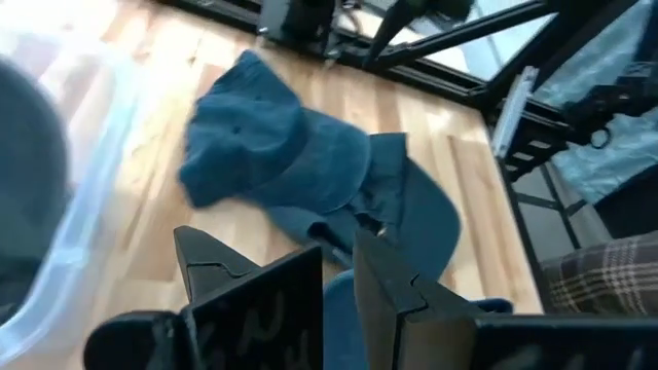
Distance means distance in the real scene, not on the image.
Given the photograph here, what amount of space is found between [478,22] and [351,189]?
0.345m

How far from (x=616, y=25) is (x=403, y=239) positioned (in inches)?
106.94

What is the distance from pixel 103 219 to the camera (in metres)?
0.303

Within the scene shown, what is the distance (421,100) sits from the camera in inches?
23.32

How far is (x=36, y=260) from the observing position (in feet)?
0.787

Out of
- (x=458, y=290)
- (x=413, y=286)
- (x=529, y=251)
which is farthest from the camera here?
(x=529, y=251)

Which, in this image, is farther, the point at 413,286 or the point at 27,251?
the point at 27,251

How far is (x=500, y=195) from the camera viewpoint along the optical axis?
21.10 inches

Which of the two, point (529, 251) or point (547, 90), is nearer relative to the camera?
point (529, 251)

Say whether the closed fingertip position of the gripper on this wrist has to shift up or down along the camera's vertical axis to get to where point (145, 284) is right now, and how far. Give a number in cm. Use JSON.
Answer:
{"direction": "down", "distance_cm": 6.5}

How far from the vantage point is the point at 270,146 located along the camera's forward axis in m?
0.347

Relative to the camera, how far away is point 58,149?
219 millimetres

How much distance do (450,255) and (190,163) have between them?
0.312 meters

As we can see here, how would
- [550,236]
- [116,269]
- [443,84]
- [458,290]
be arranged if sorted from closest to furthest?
[116,269]
[458,290]
[443,84]
[550,236]

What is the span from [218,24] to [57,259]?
0.450 metres

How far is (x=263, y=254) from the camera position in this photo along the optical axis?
13.52 inches

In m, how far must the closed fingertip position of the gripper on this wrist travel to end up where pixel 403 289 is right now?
0.043

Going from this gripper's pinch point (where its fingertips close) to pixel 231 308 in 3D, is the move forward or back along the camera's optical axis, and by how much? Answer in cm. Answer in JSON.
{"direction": "back", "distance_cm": 5.5}

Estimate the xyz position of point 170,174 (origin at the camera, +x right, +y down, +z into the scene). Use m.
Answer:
(-0.170, -0.015, 0.350)

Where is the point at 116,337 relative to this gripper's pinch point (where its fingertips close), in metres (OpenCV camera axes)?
(-0.032, -0.004, -0.076)

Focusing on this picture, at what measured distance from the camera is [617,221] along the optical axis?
6.926ft

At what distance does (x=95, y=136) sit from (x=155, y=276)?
0.544ft

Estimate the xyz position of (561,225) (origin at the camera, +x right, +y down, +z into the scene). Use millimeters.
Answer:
(1470, 238, 2106)

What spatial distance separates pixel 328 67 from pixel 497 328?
0.547 meters

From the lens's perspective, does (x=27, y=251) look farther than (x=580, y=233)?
No

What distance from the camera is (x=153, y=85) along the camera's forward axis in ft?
1.311

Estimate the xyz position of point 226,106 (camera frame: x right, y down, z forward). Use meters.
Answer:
(-0.118, -0.092, 0.374)
